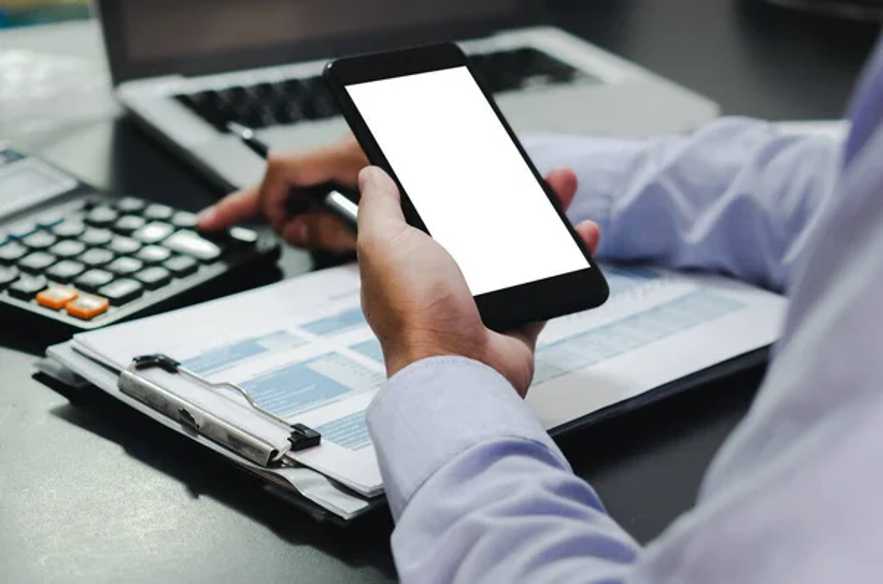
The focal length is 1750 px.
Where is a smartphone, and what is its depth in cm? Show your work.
Position in the image: (468, 181)
Edges: (368, 55), (568, 311)
Size in pixels = sqrt((568 - 368)^2 + (311 - 55)^2) = 325 px
Physical size ≈ 15.5 cm
Distance from the camera = focal length * physical size / size in pixels = 1750 * 15.5 / 325 = 83.5 cm
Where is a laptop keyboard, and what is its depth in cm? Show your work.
Position in the image: (325, 106)
Edges: (181, 103), (599, 80)
Size in pixels = sqrt((599 - 181)^2 + (103 - 80)^2) = 419 px
Physical size ≈ 28.0 cm
Distance from the camera = focal length * physical size / size in pixels = 1750 * 28.0 / 419 = 116.9 cm
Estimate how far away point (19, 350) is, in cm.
85.3
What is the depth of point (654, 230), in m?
0.957
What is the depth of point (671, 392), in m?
0.807
